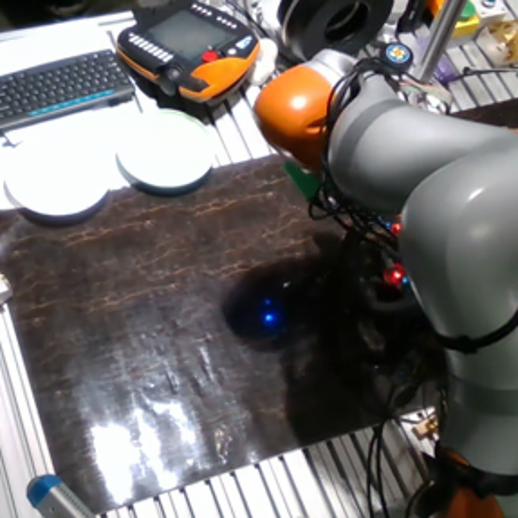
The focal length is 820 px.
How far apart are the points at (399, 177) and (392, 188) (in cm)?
1.6
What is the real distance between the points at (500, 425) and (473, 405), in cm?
3.6
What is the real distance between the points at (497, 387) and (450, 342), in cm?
7.0
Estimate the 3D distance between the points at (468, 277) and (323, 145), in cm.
39.9
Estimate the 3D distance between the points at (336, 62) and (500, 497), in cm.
61.5
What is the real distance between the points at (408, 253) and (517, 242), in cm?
10.5
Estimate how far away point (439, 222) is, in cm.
80.9
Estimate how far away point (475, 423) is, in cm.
92.8
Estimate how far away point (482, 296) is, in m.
0.83
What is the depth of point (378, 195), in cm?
97.7
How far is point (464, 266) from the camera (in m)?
0.81
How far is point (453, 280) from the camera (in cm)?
82.2
